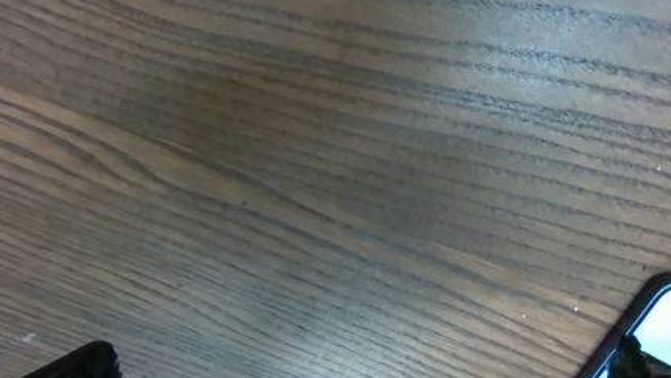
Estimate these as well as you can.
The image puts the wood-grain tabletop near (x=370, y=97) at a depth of 0.169 meters.
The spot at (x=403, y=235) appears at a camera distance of 0.181 meters.
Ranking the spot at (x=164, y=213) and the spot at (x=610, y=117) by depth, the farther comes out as the spot at (x=164, y=213).
